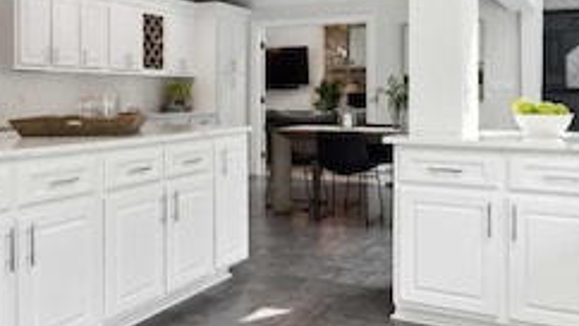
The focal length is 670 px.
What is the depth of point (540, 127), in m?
3.29
